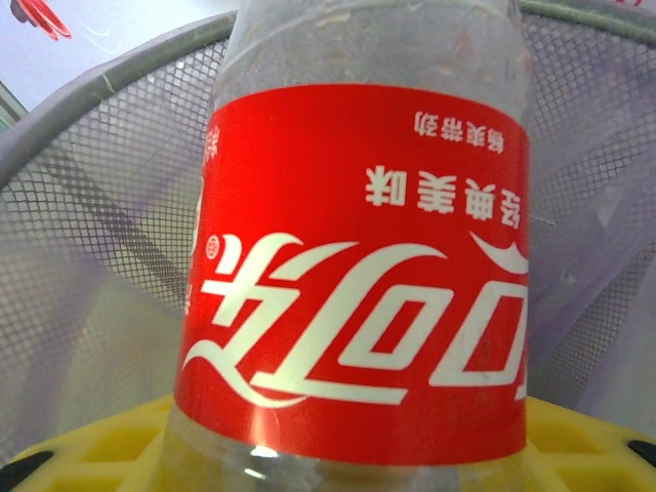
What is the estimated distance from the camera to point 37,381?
0.430ft

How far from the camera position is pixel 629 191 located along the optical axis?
15.5cm

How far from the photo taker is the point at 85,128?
5.76 inches

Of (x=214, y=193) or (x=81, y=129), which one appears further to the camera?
(x=81, y=129)

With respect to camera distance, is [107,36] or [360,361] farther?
[107,36]

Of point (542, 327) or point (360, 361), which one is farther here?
point (542, 327)

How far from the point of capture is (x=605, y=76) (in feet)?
0.484

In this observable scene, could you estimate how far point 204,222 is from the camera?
2.63 inches

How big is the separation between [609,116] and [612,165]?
0.065 ft

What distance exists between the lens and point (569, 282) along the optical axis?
191mm

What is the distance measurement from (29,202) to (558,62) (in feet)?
0.659

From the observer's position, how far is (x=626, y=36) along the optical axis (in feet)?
0.452

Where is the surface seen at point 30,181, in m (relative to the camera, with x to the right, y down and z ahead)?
(-0.102, -0.022, 0.134)

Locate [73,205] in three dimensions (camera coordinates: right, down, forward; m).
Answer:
(-0.096, -0.015, 0.148)

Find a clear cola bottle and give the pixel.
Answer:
(354, 268)

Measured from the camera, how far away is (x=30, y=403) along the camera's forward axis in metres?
0.127

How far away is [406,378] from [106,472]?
4.6cm

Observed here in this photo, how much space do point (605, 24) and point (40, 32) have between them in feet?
1.590
